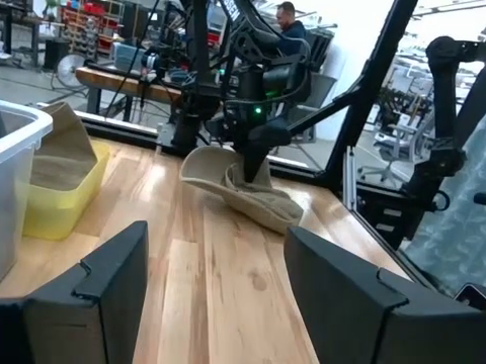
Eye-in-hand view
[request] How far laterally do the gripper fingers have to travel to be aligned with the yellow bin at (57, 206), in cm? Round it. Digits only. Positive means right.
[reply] -18
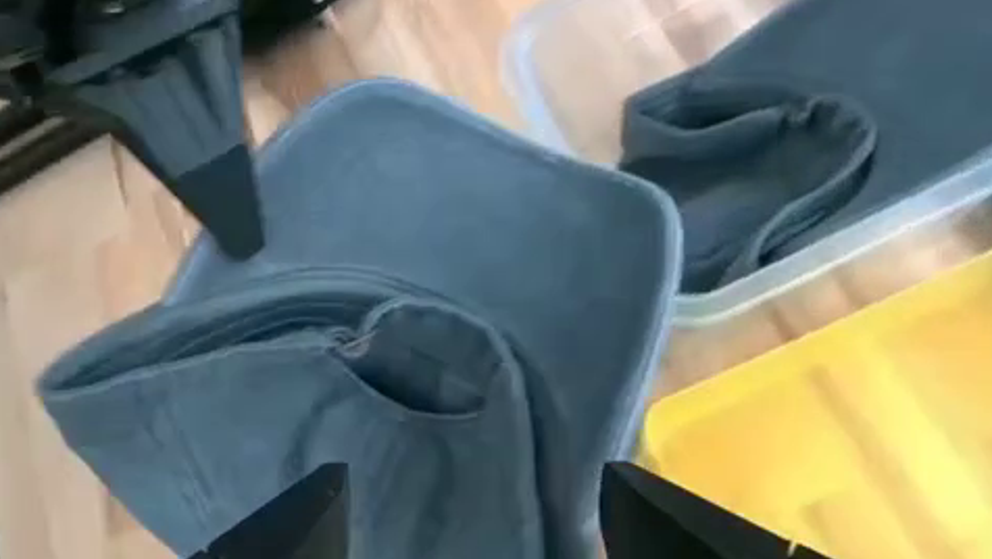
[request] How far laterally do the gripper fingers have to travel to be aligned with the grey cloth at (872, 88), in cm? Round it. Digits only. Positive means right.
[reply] 23
